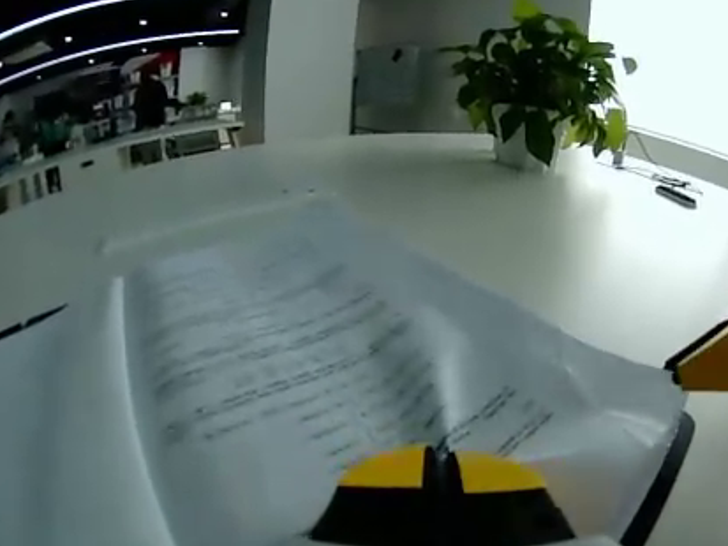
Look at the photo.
the surface at column 522, row 242 depth (cm): 31
lens-to-surface at column 325, row 0 distance (cm): 227
farther-by the surface at column 679, row 41 vs the surface at column 358, row 182 (cm): 71
depth order the surface at column 268, row 494 vs the surface at column 140, row 150 - farther: surface at column 140, row 150
camera depth of the surface at column 524, row 152 (cm): 63
